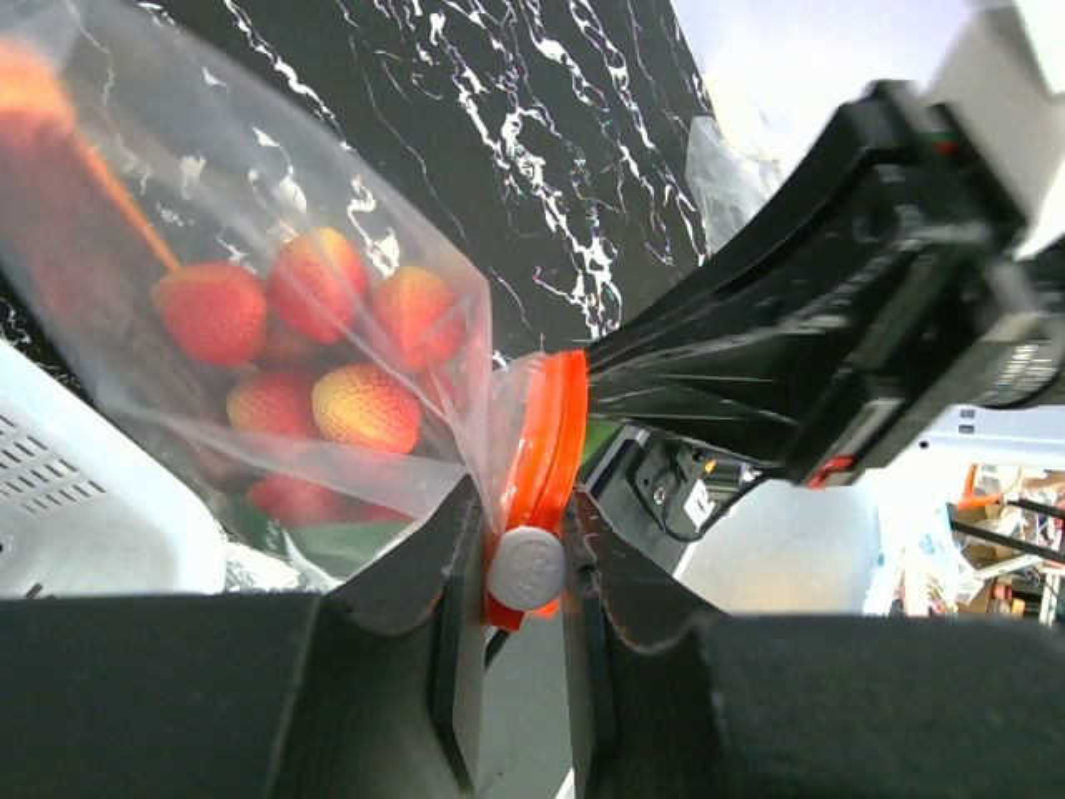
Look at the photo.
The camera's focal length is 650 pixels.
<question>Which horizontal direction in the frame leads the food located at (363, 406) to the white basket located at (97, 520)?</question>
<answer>left</answer>
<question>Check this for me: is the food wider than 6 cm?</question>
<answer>No</answer>
